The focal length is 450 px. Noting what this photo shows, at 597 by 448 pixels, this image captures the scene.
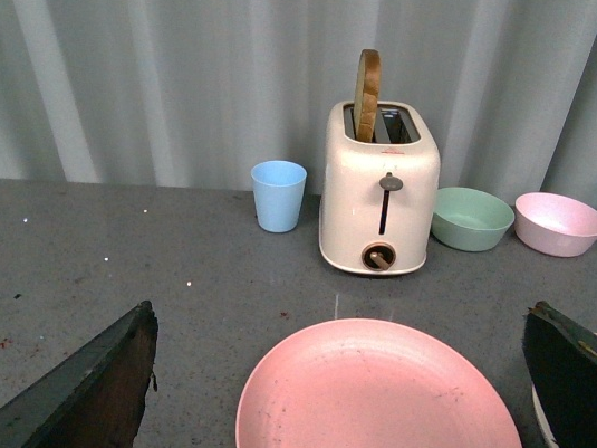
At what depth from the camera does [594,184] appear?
707mm

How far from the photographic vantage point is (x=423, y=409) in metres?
0.40

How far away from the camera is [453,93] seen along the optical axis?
2.110ft

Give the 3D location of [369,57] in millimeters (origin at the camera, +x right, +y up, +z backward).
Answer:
(85, 198, -529)

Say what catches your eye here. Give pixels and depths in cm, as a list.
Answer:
- speckled dark grey desk (111, 253): 58.8 cm
- pink plate (377, 408): 40.2 cm

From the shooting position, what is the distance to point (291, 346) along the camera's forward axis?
0.44 metres

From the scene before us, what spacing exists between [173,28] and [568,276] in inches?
24.97

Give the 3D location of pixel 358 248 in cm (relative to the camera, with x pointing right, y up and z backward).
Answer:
(7.2, -2.9, -53.1)

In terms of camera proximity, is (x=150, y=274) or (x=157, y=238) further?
(x=157, y=238)

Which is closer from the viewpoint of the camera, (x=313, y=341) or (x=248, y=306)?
(x=313, y=341)

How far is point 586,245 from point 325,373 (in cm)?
41.8

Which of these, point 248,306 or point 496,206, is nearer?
point 248,306

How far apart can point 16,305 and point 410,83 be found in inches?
23.78

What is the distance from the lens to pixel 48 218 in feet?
2.16

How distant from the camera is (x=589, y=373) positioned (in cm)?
7.8

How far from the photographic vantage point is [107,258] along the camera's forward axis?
0.58m

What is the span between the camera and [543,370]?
90 millimetres

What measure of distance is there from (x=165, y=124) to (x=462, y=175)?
1.579 ft
